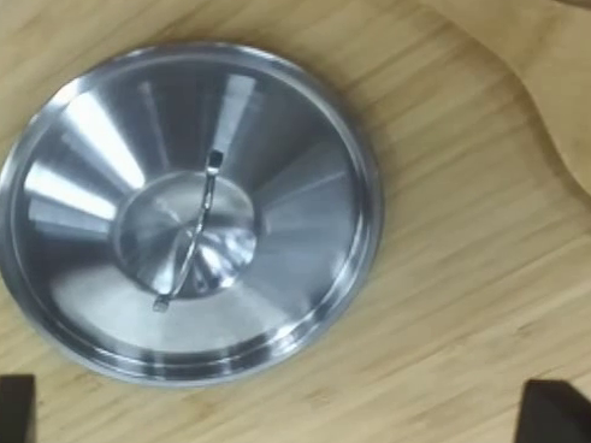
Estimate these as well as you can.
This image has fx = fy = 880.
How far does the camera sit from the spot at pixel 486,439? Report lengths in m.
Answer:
0.349m
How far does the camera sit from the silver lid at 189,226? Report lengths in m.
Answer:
0.272m
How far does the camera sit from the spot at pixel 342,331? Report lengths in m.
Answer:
0.311m
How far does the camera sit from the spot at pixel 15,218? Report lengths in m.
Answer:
0.260m
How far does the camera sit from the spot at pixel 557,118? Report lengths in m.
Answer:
0.274m
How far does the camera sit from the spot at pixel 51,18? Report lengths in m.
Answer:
0.239m
